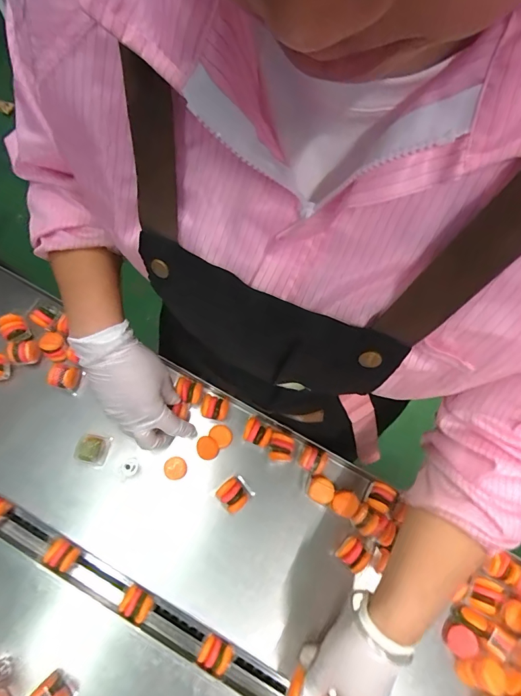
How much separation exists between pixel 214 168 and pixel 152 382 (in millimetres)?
234

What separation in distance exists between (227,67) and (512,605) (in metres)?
0.563

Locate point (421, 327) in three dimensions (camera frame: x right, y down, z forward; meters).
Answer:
(0.098, -0.013, 0.242)

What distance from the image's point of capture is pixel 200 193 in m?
0.268

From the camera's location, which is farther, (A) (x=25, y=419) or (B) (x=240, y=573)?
(A) (x=25, y=419)

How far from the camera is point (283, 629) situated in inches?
16.75

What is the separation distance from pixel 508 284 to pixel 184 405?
0.370 meters

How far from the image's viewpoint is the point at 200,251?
281mm

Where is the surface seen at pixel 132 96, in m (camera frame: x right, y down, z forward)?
(-0.076, -0.149, 0.236)

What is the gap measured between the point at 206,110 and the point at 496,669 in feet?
1.857

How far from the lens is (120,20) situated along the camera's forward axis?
19.1 centimetres

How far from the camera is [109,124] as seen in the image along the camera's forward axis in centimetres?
24.6

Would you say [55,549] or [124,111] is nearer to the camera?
[124,111]

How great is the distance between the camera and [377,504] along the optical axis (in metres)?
0.463

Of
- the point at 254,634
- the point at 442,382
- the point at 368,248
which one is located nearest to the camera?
the point at 368,248

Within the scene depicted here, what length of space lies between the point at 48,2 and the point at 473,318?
11.17 inches

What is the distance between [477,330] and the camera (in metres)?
0.227

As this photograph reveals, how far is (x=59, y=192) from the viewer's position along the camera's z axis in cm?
39.0

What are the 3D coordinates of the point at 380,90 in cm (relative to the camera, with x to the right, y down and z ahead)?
(5.9, -12.6, 19.5)

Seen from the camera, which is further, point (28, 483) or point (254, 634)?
point (28, 483)

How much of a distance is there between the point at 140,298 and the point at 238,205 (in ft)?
1.341

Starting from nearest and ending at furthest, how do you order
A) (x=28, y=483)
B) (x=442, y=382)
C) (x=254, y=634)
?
(x=442, y=382)
(x=254, y=634)
(x=28, y=483)

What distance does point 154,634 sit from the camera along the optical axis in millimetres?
435
